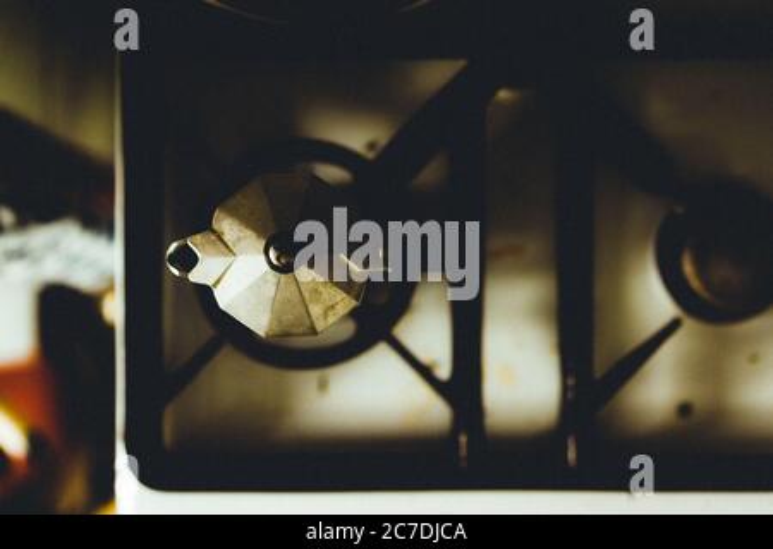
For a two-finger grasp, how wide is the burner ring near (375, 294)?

The burner ring near (375, 294): about 13.0 cm.

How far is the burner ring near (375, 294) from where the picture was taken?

55.5 cm or so.

